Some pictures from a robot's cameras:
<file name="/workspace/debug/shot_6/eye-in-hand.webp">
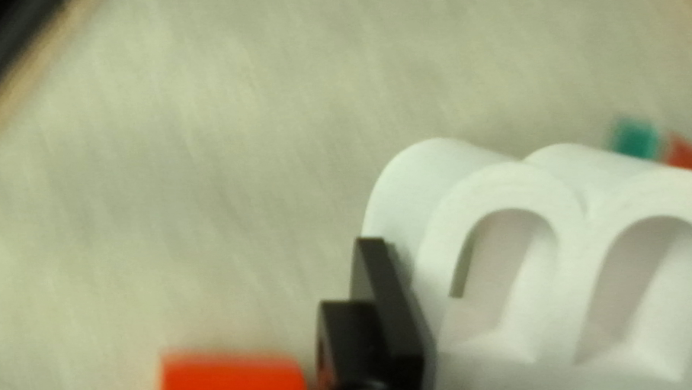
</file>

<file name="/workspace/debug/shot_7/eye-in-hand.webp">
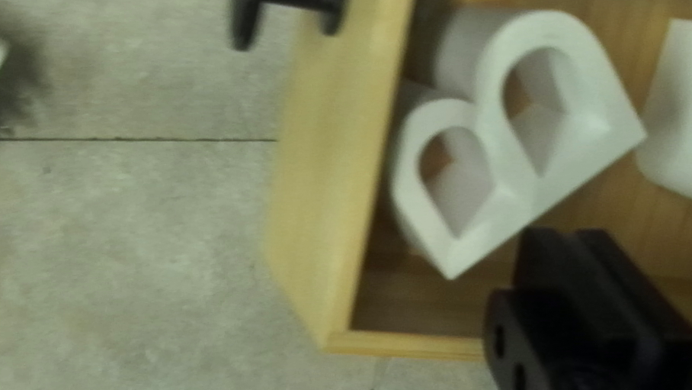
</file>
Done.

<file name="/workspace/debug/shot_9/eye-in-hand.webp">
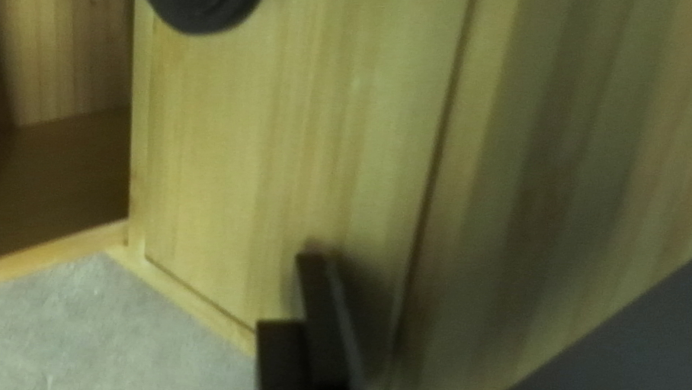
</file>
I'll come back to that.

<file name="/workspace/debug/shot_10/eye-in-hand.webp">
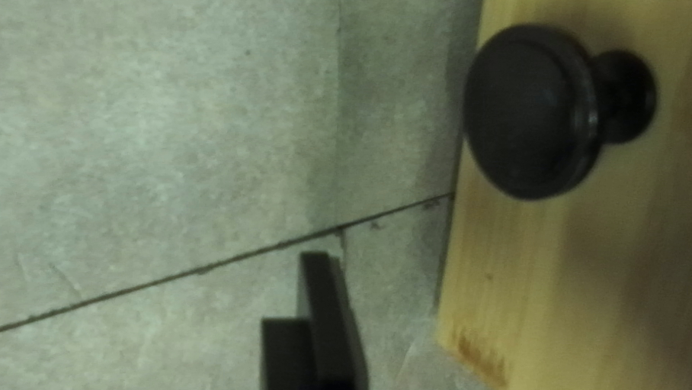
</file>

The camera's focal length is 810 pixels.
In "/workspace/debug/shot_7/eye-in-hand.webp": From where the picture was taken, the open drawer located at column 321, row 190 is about two hundred millimetres away.
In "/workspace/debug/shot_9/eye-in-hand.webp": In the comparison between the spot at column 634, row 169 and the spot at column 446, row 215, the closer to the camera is the spot at column 446, row 215.
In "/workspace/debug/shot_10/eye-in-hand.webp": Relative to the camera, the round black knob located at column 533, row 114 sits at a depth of one hundred forty-four millimetres.
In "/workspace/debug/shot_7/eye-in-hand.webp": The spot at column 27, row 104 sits two hundred eighty-six millimetres from the camera.
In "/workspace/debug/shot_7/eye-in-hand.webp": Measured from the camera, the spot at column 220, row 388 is three hundred forty-seven millimetres away.
